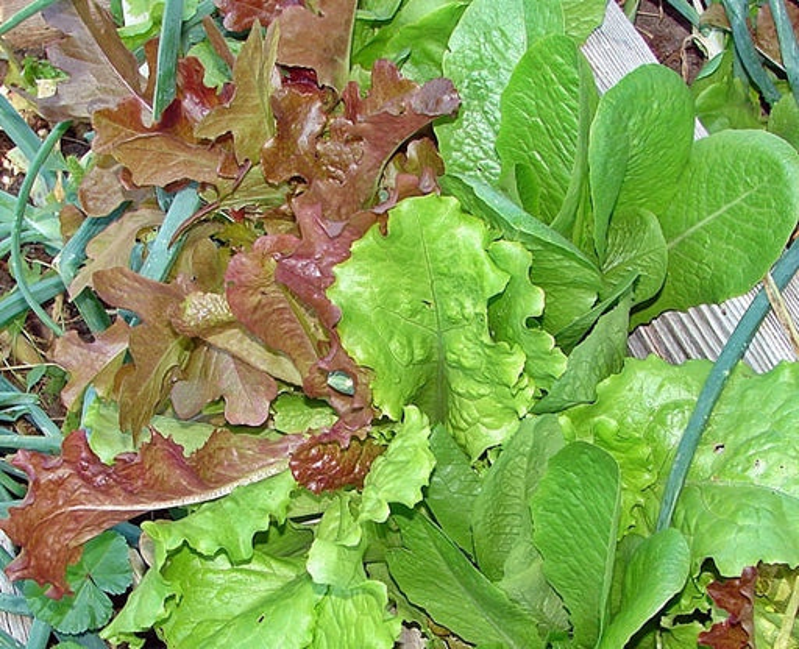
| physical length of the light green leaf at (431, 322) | 0.142 m |
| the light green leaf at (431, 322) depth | 1.011 m |
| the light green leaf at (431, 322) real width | 0.096 m |
